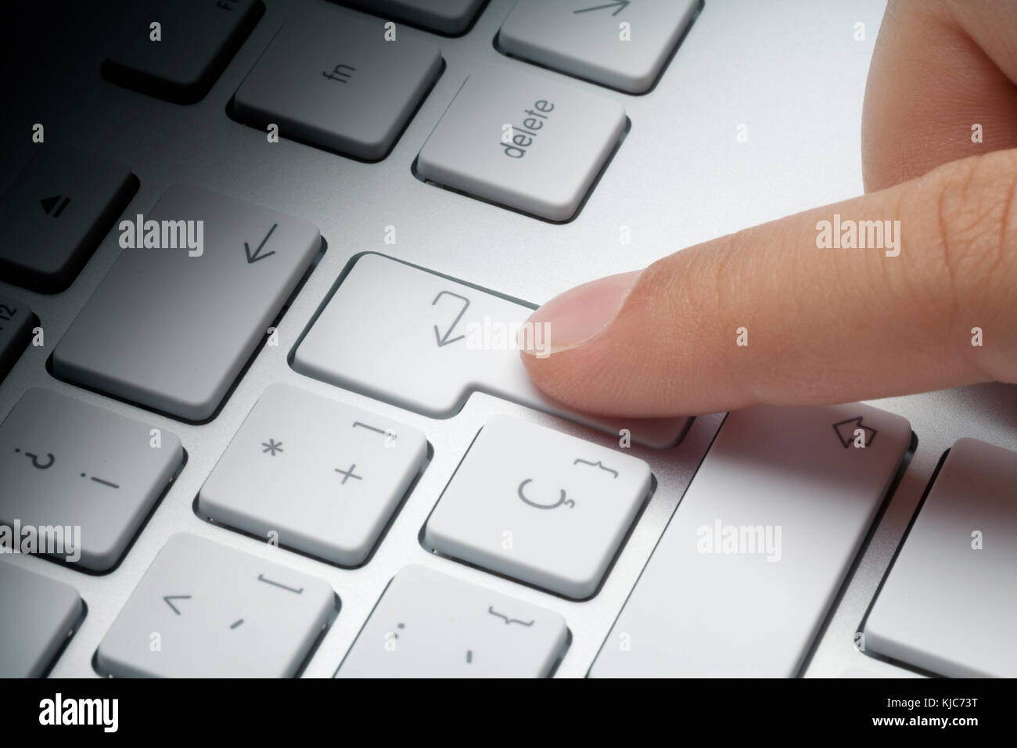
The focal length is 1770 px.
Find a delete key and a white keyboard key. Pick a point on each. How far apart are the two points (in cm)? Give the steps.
Delete key: at (522, 142), depth ≈ 14.7 cm
White keyboard key: at (436, 348), depth ≈ 13.8 cm
Offset in the image plane ≈ 1.9 cm
Depth offset = 14.7 - 13.8 = 0.9 cm
Straight-line distance = sqrt(offset in the image plane^2 + depth offset^2) = sqrt(1.9^2 + 0.9^2) = 2.1 cm
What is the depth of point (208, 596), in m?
0.128
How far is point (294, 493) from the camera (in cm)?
13.2
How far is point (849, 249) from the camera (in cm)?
13.1
